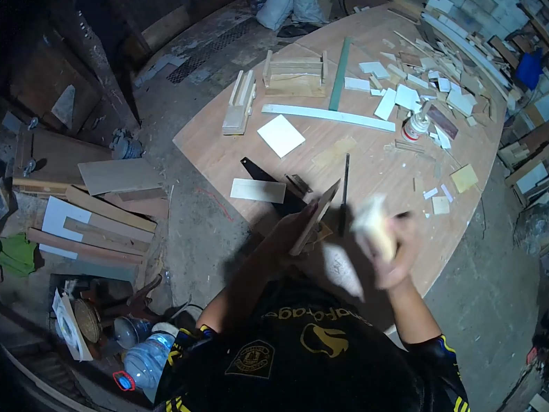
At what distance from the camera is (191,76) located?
189.7 centimetres

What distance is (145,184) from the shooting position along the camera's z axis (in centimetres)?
160.6

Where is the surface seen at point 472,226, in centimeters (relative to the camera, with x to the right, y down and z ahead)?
(178.4, 17.6, 130.9)

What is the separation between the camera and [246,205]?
0.760m

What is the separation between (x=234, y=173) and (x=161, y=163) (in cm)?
137.7

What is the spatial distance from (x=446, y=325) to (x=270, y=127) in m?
2.094

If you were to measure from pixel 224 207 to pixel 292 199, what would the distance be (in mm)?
939

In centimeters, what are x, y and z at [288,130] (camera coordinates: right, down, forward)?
(4.7, -28.4, 77.2)

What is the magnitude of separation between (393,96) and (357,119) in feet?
0.785

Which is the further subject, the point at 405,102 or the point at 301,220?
the point at 405,102

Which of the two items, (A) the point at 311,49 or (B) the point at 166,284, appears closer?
(A) the point at 311,49

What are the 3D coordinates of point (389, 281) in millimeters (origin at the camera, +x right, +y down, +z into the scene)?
(155, 103, 248)

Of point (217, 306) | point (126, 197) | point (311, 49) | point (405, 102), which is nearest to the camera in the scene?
point (217, 306)

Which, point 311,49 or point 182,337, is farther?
point 311,49

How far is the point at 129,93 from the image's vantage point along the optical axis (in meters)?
1.919

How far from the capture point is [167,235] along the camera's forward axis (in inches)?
62.27

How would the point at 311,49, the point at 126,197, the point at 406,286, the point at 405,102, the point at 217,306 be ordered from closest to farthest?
1. the point at 406,286
2. the point at 217,306
3. the point at 405,102
4. the point at 311,49
5. the point at 126,197

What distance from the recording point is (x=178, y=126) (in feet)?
5.955

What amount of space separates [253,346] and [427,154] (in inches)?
35.42

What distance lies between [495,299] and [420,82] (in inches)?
91.61

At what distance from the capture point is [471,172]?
66.1cm

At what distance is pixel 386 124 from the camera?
73.5 cm

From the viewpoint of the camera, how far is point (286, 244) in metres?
0.373
